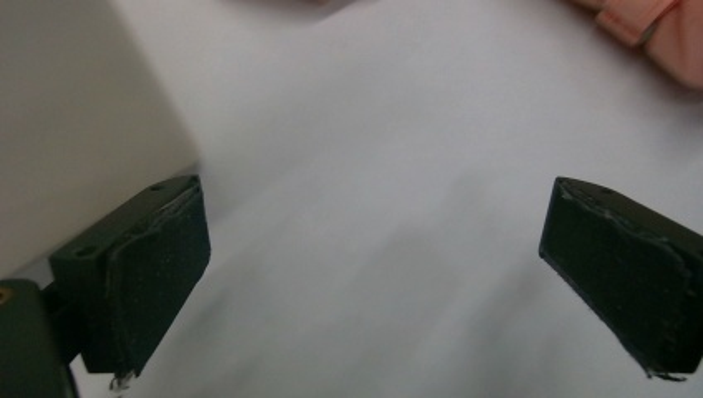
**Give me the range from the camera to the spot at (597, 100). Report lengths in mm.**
About 157 mm.

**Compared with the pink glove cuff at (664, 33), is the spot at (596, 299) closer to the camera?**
Yes.

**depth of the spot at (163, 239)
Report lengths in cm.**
About 7.4 cm.

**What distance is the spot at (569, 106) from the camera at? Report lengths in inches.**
About 6.1 in.

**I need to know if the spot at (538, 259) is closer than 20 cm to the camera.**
Yes.

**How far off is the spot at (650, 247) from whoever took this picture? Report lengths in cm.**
About 6.5 cm.

